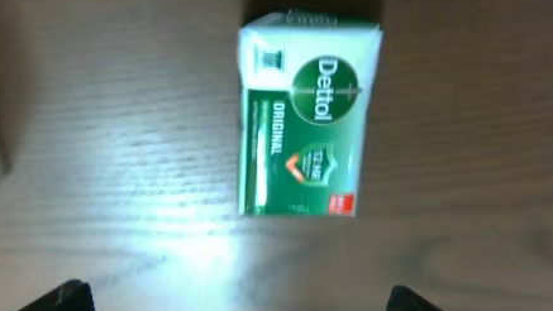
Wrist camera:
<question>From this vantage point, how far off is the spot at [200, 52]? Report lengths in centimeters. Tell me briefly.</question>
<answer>Roughly 18.7 cm.</answer>
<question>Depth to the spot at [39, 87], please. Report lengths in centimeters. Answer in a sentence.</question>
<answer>I'd say 18.3 cm.</answer>
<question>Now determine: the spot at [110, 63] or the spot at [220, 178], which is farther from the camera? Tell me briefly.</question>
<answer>Looks like the spot at [220, 178].</answer>
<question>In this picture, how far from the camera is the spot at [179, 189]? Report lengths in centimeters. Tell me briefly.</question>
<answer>21.2 cm, roughly.</answer>
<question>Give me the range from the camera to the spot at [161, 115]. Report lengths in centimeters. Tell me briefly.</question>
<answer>Looks like 19.6 cm.</answer>
